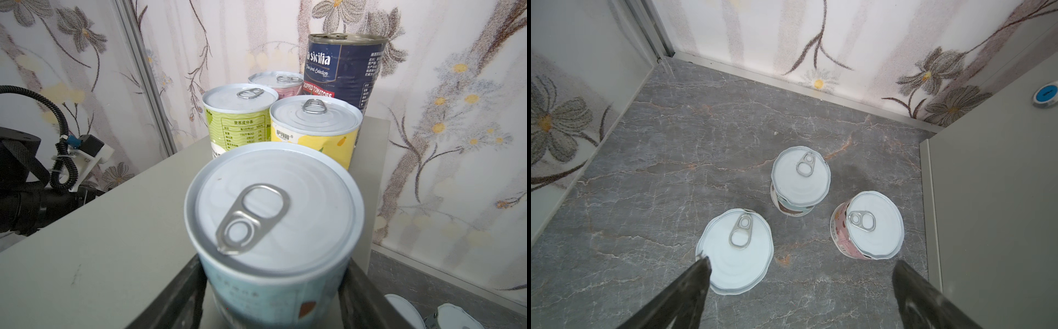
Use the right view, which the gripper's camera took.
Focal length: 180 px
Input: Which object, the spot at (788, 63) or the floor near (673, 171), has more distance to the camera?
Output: The spot at (788, 63)
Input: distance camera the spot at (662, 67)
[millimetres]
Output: About 325 millimetres
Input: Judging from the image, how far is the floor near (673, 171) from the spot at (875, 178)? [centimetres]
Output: About 31.4 centimetres
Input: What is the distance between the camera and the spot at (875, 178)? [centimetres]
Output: About 31.6 centimetres
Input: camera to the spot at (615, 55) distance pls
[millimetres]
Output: About 292 millimetres
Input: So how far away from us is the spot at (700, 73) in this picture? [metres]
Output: About 0.335 metres
